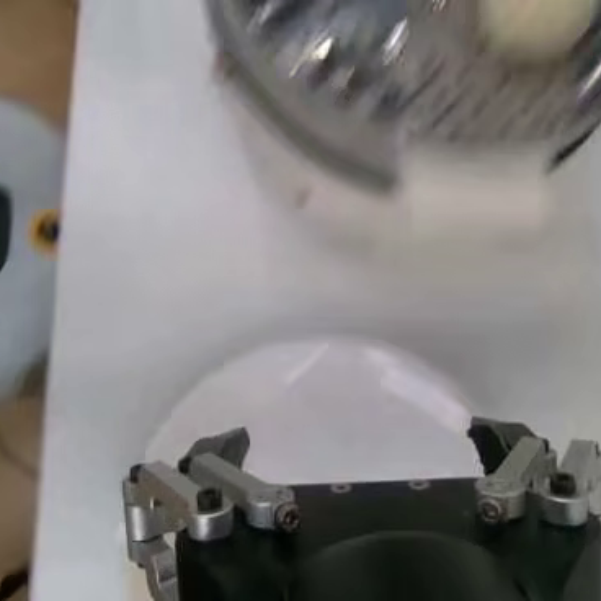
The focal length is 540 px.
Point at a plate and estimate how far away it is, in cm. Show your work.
Pixel: (312, 400)
Opposite edges: (169, 416), (464, 406)
Size in pixels = √((464 − 169)² + (416 − 406)²) = 295 px
True size ≈ 24.5 cm
Distance from the camera = focal length × true size / size in pixels = 540 × 24.5 / 295 = 44.8 cm
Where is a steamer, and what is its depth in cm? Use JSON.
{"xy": [441, 82], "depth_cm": 36.0}
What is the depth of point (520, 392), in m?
0.494
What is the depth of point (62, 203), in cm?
46.5
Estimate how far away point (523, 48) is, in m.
0.355
